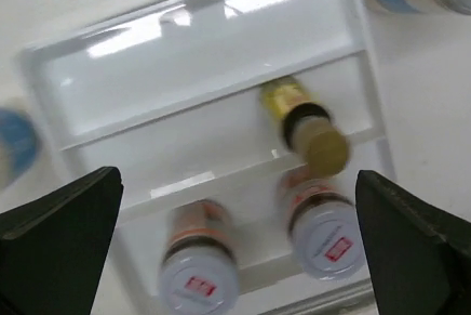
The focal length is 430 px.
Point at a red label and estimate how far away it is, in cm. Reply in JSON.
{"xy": [341, 246], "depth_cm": 31.6}
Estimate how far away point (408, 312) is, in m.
0.099
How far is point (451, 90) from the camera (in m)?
0.395
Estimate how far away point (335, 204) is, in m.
0.315
